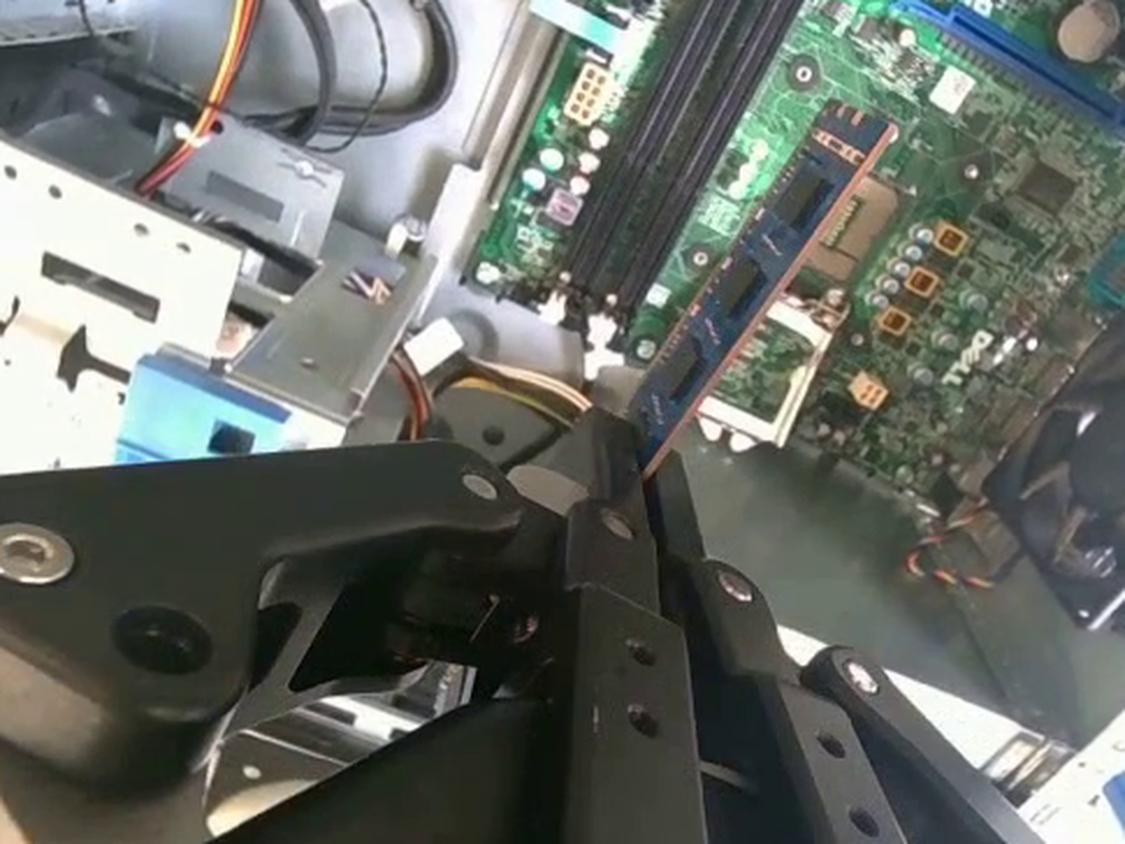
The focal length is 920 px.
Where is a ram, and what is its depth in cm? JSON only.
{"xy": [766, 265], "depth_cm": 13.9}
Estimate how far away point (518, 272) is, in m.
0.370
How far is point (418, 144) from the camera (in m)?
0.358
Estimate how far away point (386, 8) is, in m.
0.332
